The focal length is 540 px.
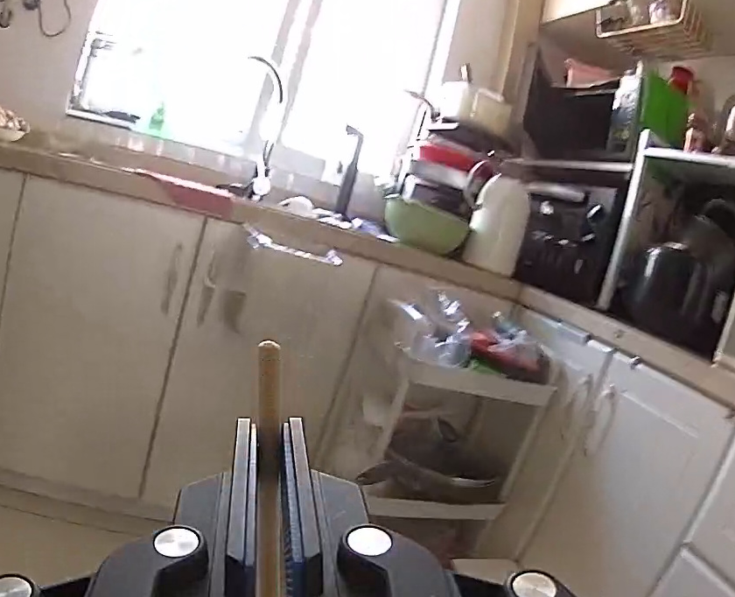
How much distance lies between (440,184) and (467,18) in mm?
706

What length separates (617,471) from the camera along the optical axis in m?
0.878

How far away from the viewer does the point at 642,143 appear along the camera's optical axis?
1.172 m

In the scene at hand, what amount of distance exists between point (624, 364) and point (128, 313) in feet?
3.155

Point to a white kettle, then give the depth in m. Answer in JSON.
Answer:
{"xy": [497, 223], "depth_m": 1.287}

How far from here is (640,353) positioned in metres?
0.897

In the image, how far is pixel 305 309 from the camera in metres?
0.977

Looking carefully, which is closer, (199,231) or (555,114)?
(199,231)

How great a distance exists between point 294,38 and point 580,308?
1154 mm

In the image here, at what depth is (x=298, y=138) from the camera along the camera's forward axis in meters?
1.620

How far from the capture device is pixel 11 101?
1.222 metres

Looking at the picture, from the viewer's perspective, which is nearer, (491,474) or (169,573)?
(169,573)

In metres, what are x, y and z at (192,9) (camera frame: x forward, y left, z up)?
(1.406, 0.495, 0.885)

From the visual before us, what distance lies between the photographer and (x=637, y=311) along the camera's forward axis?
3.707 feet

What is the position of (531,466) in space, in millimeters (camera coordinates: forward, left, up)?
(1080, -361, -350)

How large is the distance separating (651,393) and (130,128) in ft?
4.801

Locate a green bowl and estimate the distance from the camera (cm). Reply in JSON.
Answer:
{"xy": [423, 223], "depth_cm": 122.7}

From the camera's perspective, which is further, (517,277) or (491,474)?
(517,277)

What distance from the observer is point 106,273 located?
953 millimetres
